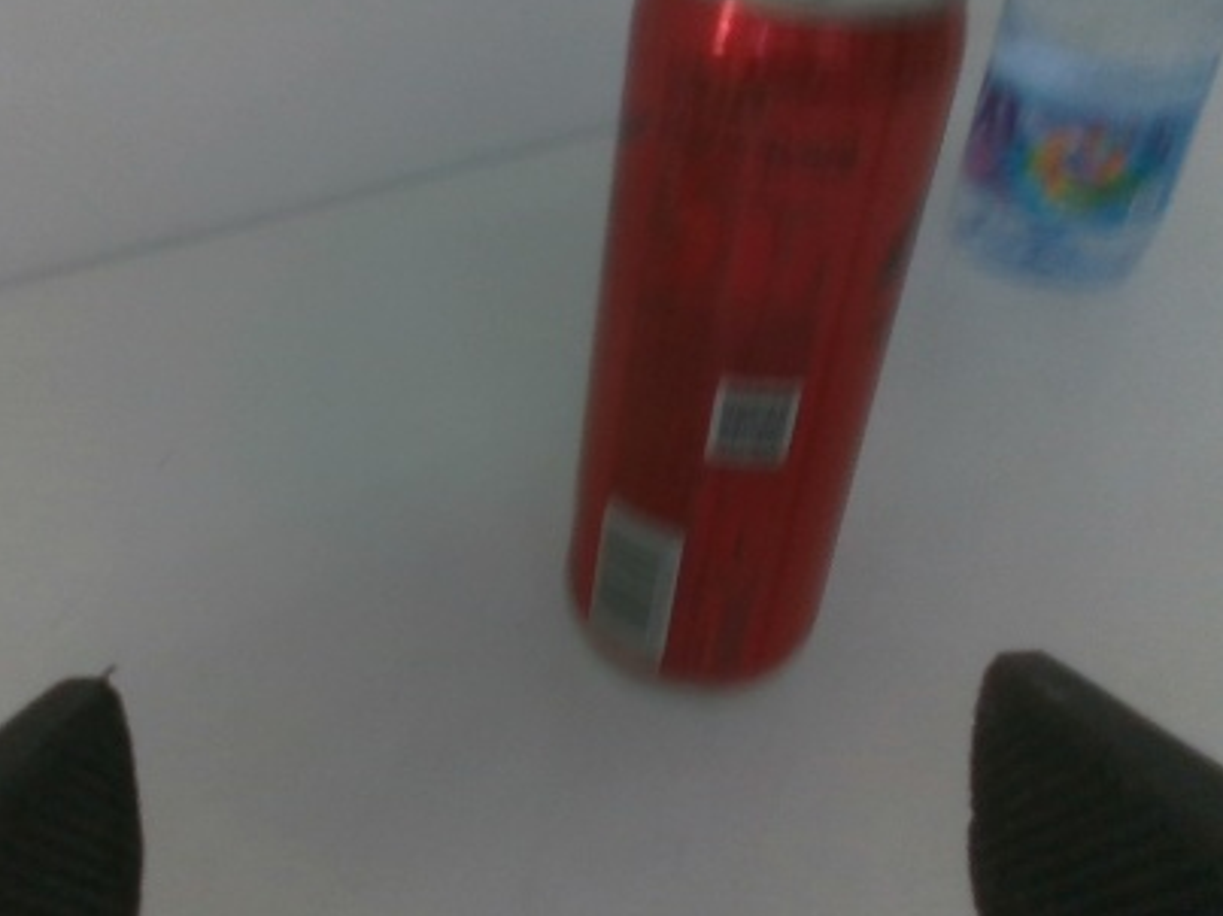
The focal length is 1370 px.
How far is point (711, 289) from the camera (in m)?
0.241
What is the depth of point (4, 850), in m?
0.093
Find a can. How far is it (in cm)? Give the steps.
Position in the image: (763, 298)
Edges: (601, 275), (890, 313)
Apparent size = √((890 - 601)² + (313 - 275)²) = 291 px
Actual size ≈ 5.4 cm
Depth = focal length · actual size / apparent size = 1370 · 5.4 / 291 = 25.4 cm
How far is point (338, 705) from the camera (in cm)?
29.2
